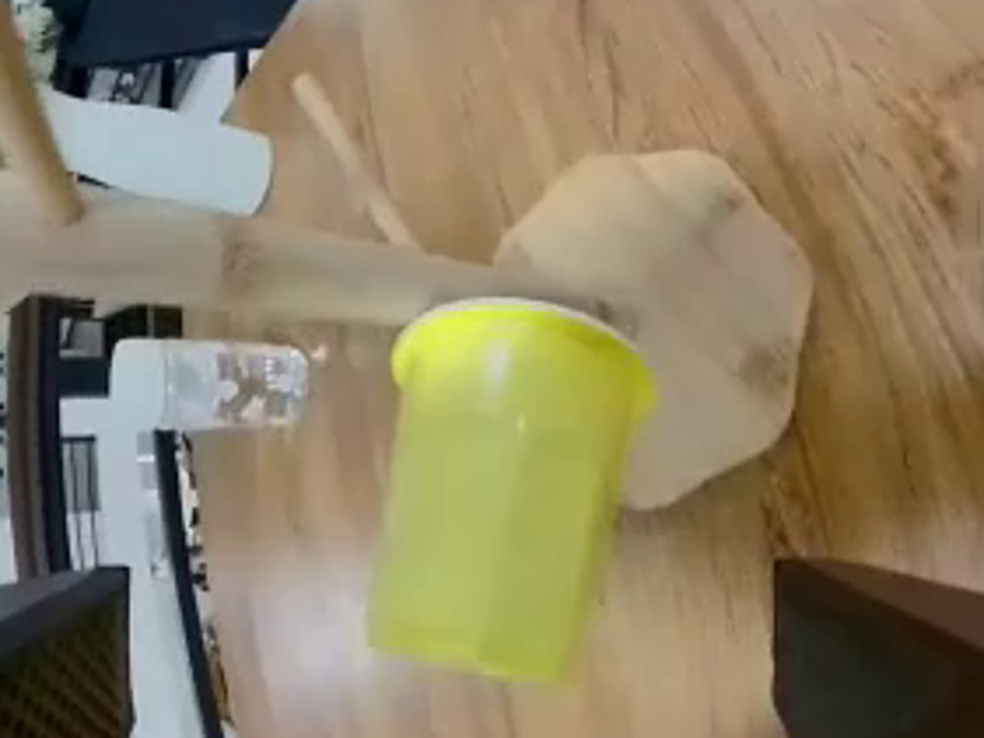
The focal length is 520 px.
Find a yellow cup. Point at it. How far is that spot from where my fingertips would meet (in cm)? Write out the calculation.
Where the fingertips would meet: pixel (488, 564), depth ≈ 11.0 cm
Yellow cup: pixel (520, 396), depth ≈ 11.0 cm
Forward = object depth − fingertip depth = 11.0 − 11.0 = 0.0 cm
Right of the fingertips ≈ 0.6 cm
Down from the fingertips ≈ -3.8 cm
Distance = √(forward² + right² + down²) = √(0.0² + 0.6² + (-3.8)²) = 3.8 cm
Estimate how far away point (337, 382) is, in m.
0.394
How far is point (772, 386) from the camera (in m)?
0.175
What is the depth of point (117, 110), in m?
0.419
